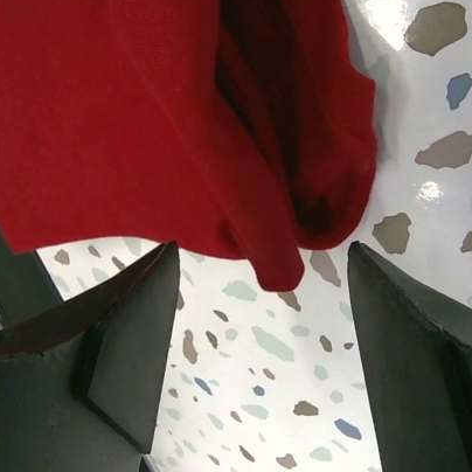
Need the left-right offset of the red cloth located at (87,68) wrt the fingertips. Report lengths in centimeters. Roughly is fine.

8 cm to the left

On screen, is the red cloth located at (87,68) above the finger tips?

yes

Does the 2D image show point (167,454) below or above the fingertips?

below

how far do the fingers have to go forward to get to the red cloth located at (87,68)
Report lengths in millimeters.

89 mm

